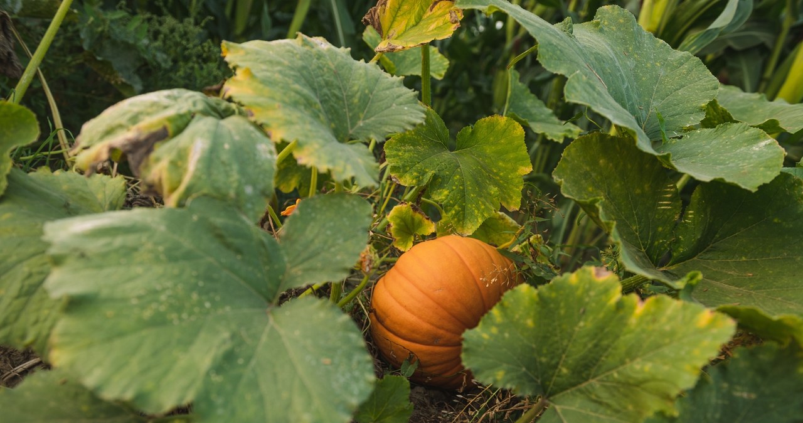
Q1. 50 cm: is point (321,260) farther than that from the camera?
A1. Yes.

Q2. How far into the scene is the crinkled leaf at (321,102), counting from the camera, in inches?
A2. It's roughly 41.8 in from the lens.

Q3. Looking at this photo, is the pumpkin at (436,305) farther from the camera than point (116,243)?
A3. Yes.

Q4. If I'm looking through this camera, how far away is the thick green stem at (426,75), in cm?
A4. Somewhere near 136.9 cm.

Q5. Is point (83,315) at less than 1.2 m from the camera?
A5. Yes.

